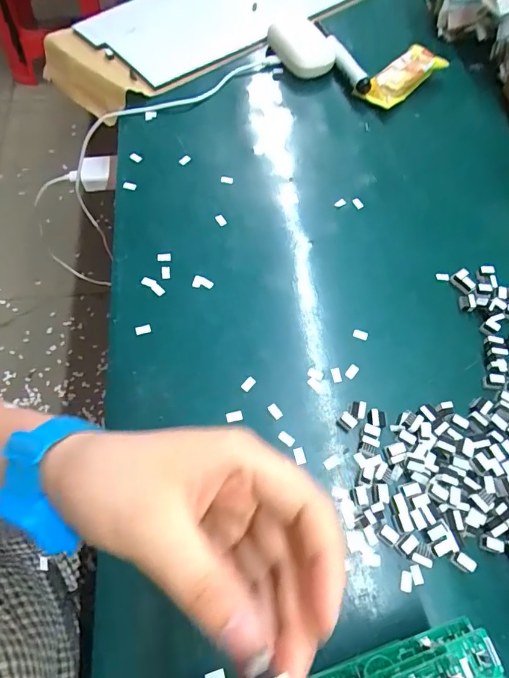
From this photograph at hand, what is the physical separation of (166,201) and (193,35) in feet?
1.425

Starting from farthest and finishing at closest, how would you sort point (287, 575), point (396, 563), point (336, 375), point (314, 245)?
point (314, 245)
point (336, 375)
point (396, 563)
point (287, 575)

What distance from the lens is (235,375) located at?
347mm

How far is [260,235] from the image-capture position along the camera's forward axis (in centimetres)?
40.0

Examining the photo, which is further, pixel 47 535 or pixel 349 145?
pixel 349 145

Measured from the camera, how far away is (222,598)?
0.148 m

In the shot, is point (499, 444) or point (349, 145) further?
point (349, 145)

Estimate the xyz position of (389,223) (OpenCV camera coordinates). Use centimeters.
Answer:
(13.3, -11.3, 43.1)

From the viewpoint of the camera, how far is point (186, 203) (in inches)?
16.53

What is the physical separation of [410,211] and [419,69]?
0.193 metres

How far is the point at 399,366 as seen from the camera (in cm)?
35.9

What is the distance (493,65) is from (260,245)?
0.402 m

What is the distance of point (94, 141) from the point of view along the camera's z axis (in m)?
0.490

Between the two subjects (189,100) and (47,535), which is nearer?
(47,535)

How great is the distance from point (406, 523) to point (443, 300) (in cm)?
19.4

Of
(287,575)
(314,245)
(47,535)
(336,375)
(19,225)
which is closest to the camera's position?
(287,575)

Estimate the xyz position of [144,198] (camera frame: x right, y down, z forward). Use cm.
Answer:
(-10.4, -13.3, 41.7)

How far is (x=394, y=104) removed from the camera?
0.498 metres

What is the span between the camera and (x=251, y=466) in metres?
0.168

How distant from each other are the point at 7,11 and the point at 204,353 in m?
1.132

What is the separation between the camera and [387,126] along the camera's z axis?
19.45 inches

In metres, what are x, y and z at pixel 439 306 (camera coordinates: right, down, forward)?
(0.163, -0.029, 0.388)

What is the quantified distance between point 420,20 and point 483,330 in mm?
499
